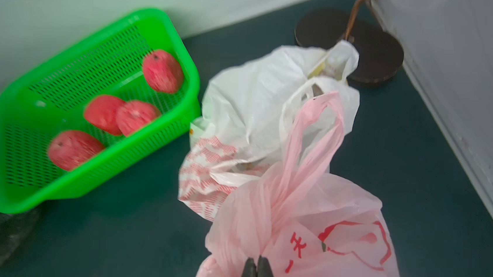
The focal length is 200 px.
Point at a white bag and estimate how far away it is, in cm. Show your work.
Position in the image: (256, 96)
Opposite edges: (180, 169), (358, 54)
Size in the image = √((358 − 180)² + (169 − 54)²) = 212 px
Physical size ≈ 33.5 cm
Distance from the camera = focal length × physical size ÷ size in the image = 200 × 33.5 ÷ 212 = 31.6 cm
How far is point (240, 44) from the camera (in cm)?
46.4
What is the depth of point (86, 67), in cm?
41.7
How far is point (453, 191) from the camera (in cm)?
29.7
